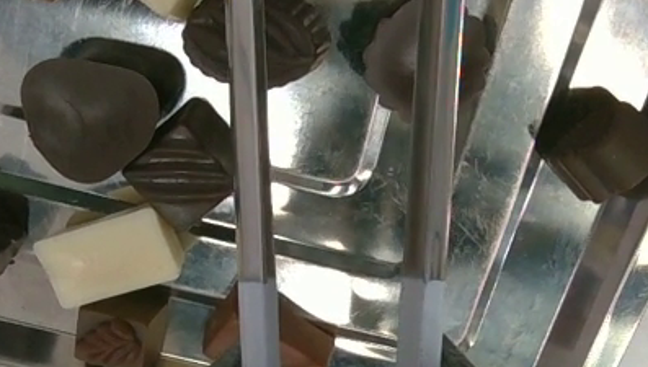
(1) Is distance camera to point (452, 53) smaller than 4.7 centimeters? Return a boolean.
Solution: false
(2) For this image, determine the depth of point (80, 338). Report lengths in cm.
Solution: 20.4
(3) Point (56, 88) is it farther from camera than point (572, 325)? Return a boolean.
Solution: false
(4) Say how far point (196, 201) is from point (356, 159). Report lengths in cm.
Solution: 4.5
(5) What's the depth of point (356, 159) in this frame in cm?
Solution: 19.7
